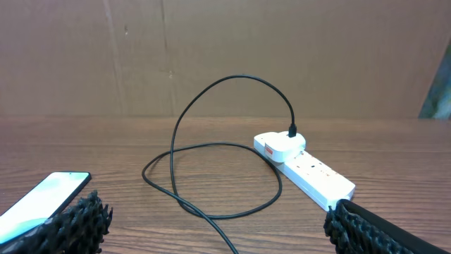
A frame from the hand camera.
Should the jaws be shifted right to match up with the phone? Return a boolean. False
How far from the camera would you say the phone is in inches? 13.9 inches
